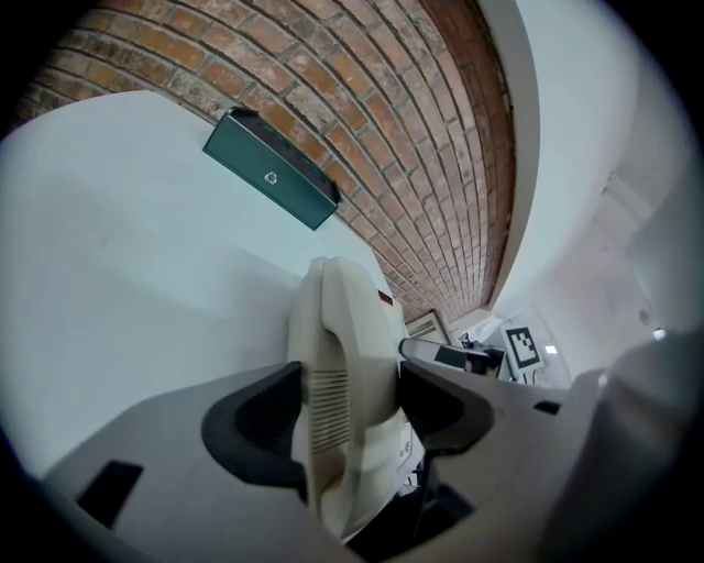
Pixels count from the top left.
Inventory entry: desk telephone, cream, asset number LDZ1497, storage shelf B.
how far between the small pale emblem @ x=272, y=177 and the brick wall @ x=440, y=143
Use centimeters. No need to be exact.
47 centimetres.

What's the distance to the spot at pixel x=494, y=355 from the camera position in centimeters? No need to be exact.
14 centimetres.

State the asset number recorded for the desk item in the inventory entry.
The recorded asset number is LDZ1497.

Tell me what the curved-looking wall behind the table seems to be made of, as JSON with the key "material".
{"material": "brick"}

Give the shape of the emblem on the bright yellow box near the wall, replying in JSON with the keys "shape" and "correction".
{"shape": null, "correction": "The box near the wall is dark green, not bright yellow; it has a small pale emblem whose exact shape is hard to make out."}

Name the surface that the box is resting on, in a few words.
A plain white tabletop

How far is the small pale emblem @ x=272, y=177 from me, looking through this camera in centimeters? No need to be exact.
22 centimetres.

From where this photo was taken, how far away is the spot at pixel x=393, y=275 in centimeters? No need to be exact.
85 centimetres.

